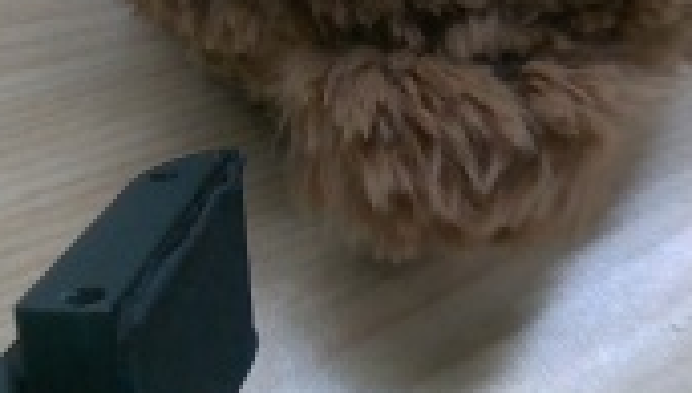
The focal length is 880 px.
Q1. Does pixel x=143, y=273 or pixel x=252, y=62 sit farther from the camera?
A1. pixel x=252, y=62

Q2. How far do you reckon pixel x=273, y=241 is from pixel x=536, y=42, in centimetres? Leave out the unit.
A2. 6.0

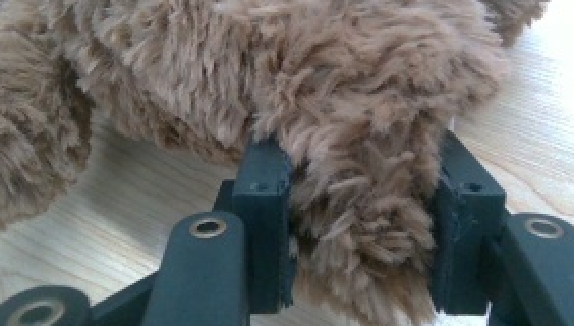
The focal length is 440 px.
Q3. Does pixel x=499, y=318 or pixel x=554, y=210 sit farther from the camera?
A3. pixel x=554, y=210

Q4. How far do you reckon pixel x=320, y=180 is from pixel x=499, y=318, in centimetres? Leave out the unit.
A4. 3.6

